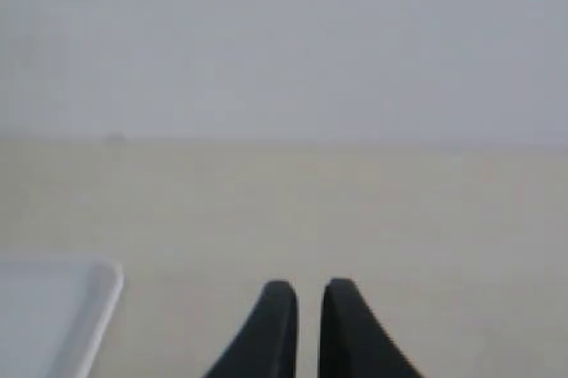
From the viewpoint of this photo, the white tray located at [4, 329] is 43.5 cm away.
To bring the tool in line with the white tray, nudge it left.
In my own camera frame, to point at the white tray I have to go down.
